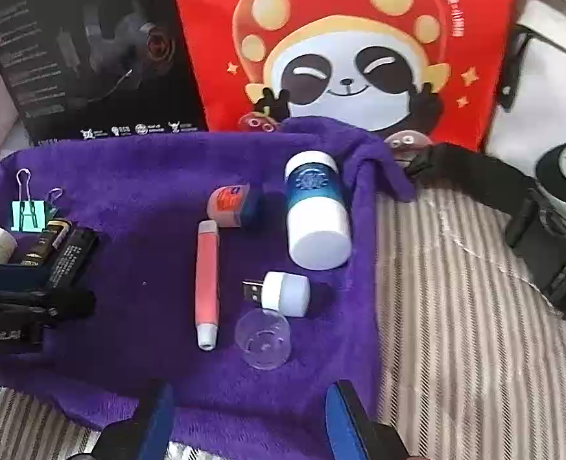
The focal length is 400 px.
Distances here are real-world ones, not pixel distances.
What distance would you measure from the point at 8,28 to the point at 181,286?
0.296m

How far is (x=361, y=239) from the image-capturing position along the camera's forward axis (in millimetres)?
216

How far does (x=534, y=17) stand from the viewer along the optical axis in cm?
20.5

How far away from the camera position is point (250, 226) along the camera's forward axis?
10.17 inches

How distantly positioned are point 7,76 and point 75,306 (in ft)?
0.911

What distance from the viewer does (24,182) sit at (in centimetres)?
31.9

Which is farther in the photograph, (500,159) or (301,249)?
(500,159)

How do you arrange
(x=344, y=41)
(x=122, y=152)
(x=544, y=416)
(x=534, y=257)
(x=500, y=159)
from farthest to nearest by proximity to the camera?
(x=122, y=152), (x=500, y=159), (x=344, y=41), (x=534, y=257), (x=544, y=416)

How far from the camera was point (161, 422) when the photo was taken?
92mm

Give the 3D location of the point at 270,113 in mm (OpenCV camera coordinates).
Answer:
(-8, -90, 297)

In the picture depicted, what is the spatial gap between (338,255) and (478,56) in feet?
0.578

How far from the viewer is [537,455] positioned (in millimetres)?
151

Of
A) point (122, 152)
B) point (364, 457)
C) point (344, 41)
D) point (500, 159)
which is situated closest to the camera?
point (364, 457)

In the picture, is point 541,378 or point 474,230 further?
point 474,230

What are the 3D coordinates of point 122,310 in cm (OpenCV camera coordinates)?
(-9.8, 4.8, 22.8)

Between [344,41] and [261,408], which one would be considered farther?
[344,41]

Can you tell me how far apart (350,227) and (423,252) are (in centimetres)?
5.7

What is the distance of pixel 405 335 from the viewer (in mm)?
209

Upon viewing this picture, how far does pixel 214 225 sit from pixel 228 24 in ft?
0.472

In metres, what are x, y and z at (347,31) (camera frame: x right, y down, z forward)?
(0.045, -0.135, 0.243)

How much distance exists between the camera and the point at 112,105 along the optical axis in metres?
0.333

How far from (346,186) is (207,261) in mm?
103

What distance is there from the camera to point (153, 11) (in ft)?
0.869
